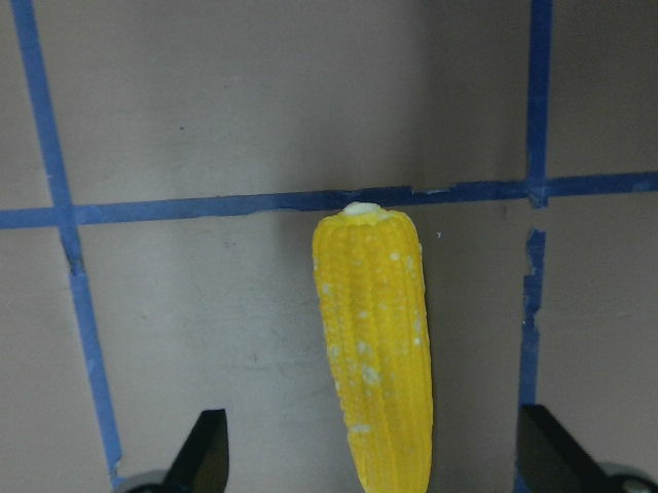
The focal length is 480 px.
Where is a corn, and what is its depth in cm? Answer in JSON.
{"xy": [366, 249], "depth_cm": 20.0}
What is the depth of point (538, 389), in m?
0.270
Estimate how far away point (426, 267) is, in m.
0.249
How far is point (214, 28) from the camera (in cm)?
21.7
